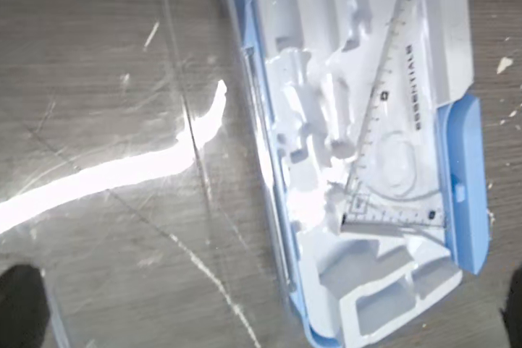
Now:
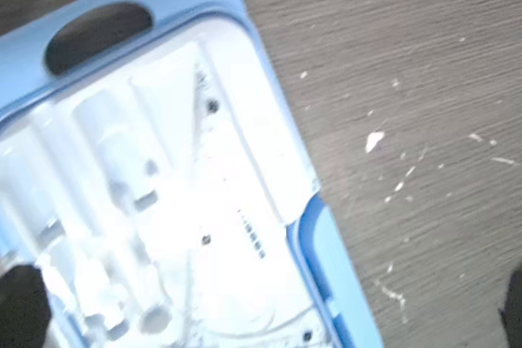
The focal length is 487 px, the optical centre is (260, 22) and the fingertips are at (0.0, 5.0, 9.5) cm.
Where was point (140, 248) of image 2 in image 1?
[342, 82]
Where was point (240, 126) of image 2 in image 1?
[430, 4]
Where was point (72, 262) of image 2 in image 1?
[290, 76]
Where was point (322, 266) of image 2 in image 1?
[463, 153]
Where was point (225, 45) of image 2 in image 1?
out of view
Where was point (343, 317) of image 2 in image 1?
[467, 205]
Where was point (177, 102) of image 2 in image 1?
out of view
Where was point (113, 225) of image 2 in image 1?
[327, 53]
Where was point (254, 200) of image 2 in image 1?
[425, 74]
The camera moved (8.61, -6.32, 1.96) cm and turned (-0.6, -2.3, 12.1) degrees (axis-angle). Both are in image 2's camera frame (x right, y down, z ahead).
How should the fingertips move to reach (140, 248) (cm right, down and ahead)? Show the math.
In image 1: (342, 82)
Lens distortion: small
Corrected for the turn = (342, 82) rotated by (0.6, 2.3, -12.1) degrees = (372, 57)
Shift in x = 372 − 140 = 232 px
Pixels from centre = 372 − 260 = 112 px
Depth = (focal length × move right − pixels from centre × move ahead) / shift = (487 × 8.61 − 112 × 1.96) / 232 = (4193.07 − 219.52) / 232 = 3973.55 / 232 = 17.1 cm
Right of the camera ≈ -4.2 cm
Down from the camera ≈ 7.4 cm
From the fingertips = (right, down, depth) − fingertips = (-4.2, 7.4, 17.1) − (0.0, 5.0, 9.5) = (-4.2, 2.4, 7.6) cm
Between the fingers? no
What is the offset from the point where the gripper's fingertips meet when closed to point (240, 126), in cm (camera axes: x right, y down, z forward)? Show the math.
In image 1: (430, 4)
Lens distortion: small
Corrected for the turn = (430, 4) rotated by (0.6, 2.3, -12.1) degrees = (444, -39)
Shift in x = 444 − 240 = 204 px
Pixels from centre = 444 − 260 = 184 px
Depth = (focal length × move right − pixels from centre × move ahead) / shift = (487 × 8.61 − 184 × 1.96) / 204 = (4193.07 − 360.64) / 204 = 3832.43 / 204 = 18.8 cm
Right of the camera ≈ -0.8 cm
Down from the camera ≈ 3.7 cm
From the fingertips = (right, down, depth) − fingertips = (-0.8, 3.7, 18.8) − (0.0, 5.0, 9.5) = (-0.8, -1.3, 9.3) cm
Between the fingers? no
